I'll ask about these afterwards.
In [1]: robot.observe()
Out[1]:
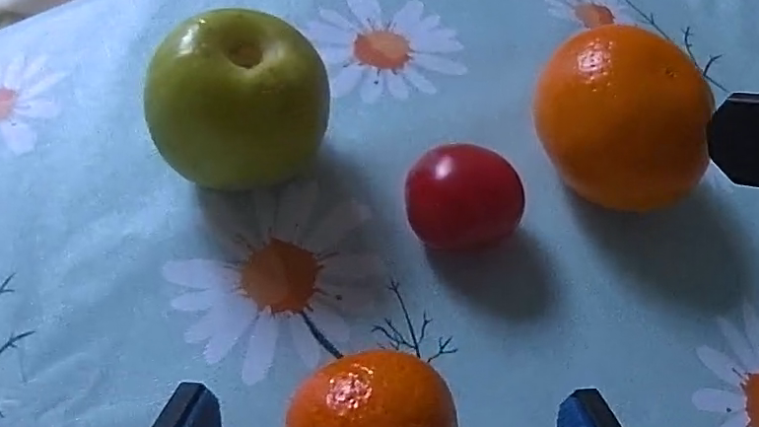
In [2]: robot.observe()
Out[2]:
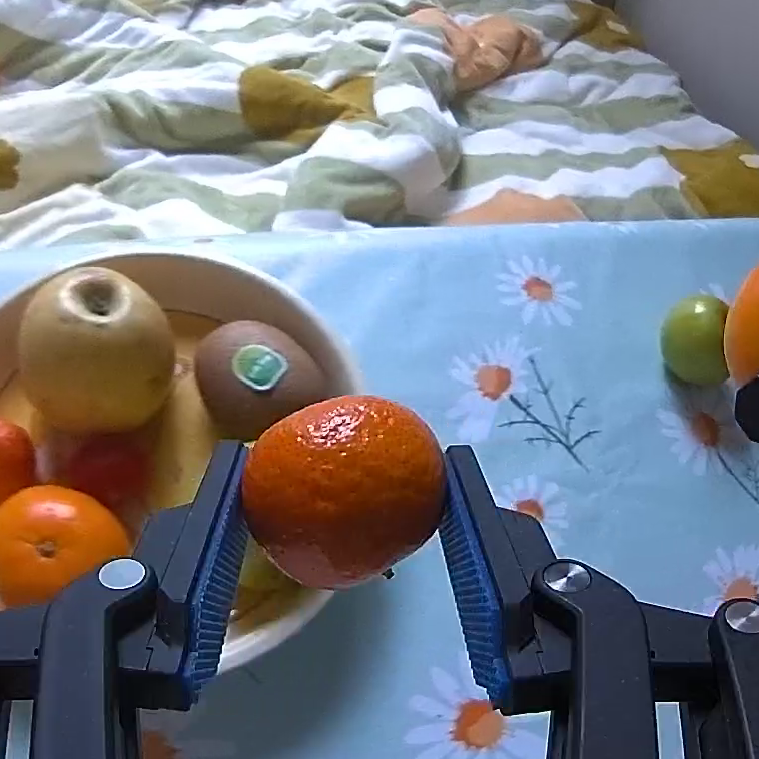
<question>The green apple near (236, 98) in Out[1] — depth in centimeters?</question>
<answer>The camera is 14.3 cm from the green apple near (236, 98) in Out[1].</answer>
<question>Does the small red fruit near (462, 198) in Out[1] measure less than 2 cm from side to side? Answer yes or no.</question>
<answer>No</answer>
